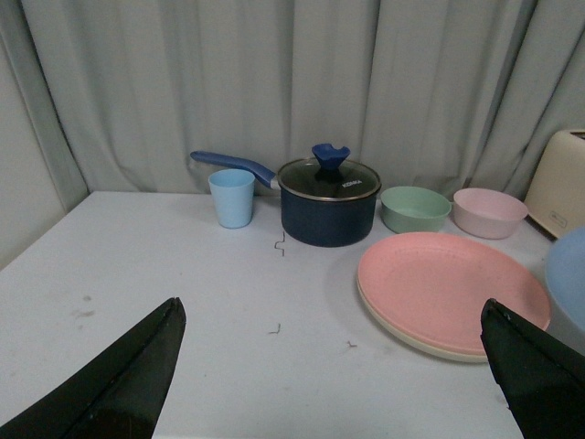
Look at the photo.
Please tell me the depth of point (x=281, y=375) as seen from the camera. Measure in cm.
37.8cm
Please tell me the depth of point (x=271, y=243) as seen from the camera. Measure in cm.
59.0cm
Please tell me the depth of point (x=501, y=205) as seen from the camera. Measure in cm.
66.4cm
Please tell me the depth of point (x=526, y=349) as seen from the camera. Measure in cm.
8.2cm
